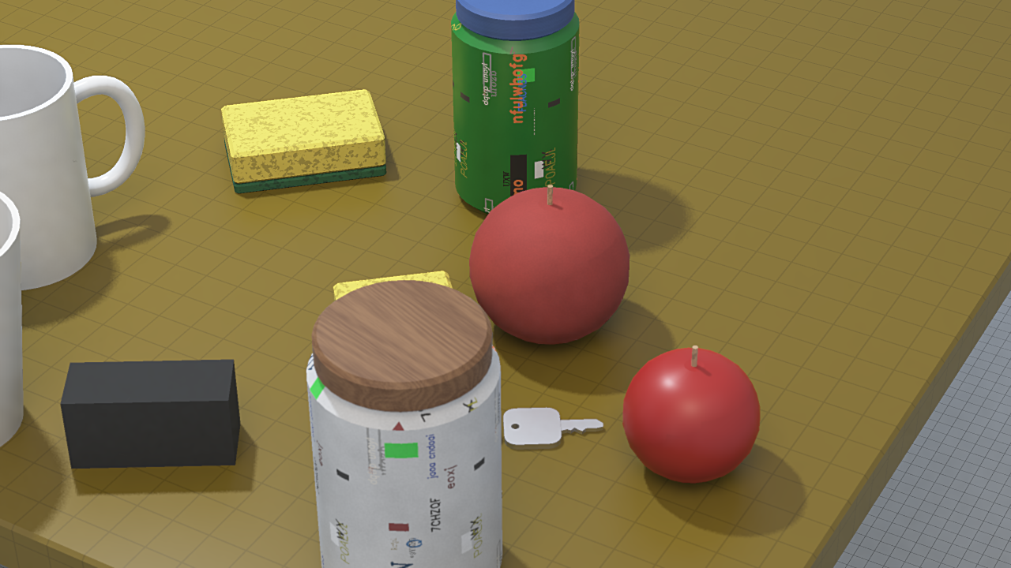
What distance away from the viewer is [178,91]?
1239 millimetres

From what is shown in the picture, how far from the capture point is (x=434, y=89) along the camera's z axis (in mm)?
1239

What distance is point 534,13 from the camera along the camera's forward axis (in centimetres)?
105.3

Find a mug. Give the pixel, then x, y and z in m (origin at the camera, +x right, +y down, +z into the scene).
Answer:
[55, 159], at (-0.227, -0.063, 1.045)

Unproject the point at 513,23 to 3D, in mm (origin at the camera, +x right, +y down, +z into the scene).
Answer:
(4, -132, 1052)

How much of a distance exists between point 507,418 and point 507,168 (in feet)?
0.564

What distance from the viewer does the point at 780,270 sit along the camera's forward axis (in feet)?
3.557

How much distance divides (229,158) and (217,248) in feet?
0.239

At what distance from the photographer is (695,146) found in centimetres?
118.5

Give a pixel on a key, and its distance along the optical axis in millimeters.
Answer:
[541,427], 976 millimeters

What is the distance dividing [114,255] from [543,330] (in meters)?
0.248

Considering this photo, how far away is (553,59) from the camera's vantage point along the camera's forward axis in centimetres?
106.8

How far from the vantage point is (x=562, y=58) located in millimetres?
1073

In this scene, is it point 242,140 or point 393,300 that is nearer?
point 393,300

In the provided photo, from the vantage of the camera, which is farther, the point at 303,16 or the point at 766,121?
the point at 303,16

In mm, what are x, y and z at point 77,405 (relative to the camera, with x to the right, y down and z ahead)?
(-193, 55, 937)

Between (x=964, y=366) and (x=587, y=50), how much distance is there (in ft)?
2.952

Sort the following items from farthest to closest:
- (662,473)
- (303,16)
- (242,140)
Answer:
(303,16)
(242,140)
(662,473)

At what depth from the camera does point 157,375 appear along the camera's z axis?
0.953 m
